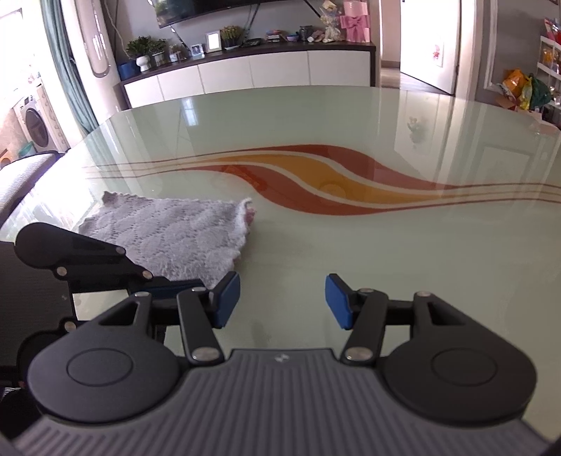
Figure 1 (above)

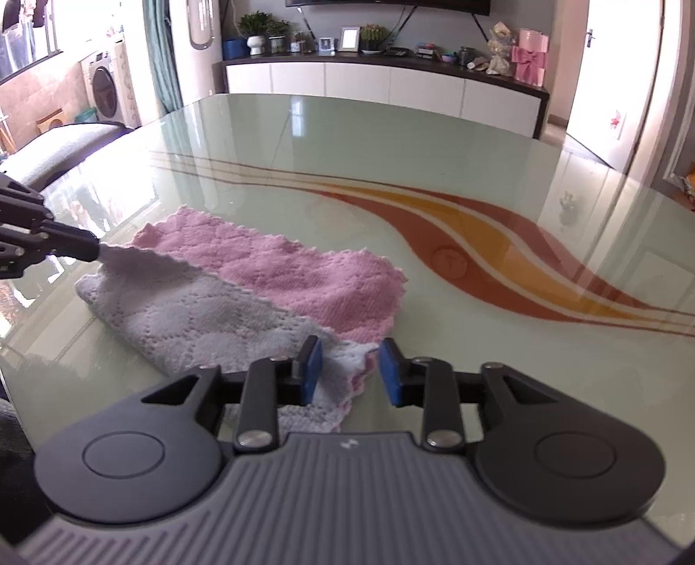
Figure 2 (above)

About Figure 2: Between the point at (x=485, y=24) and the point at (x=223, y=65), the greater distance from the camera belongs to the point at (x=223, y=65).
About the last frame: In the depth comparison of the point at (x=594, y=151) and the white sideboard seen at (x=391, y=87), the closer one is the white sideboard seen at (x=391, y=87).
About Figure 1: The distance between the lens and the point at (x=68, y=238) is 14.0 cm.
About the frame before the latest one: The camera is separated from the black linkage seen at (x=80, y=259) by 13.7 cm.
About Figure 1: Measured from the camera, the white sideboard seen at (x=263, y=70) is 151.1 cm away.
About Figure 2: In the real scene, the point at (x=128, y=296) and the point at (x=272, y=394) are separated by 18.2 cm, point to point.
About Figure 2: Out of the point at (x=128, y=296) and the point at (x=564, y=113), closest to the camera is the point at (x=128, y=296).
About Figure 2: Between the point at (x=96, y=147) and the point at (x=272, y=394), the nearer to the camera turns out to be the point at (x=272, y=394).
